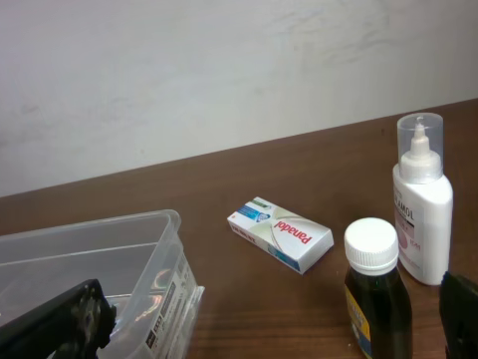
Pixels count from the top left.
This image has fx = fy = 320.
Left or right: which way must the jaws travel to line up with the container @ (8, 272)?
Left.
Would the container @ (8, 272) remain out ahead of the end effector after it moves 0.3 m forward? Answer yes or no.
No.
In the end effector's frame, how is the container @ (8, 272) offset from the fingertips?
Left by 0.294 m, then down by 0.184 m, then forward by 0.220 m.
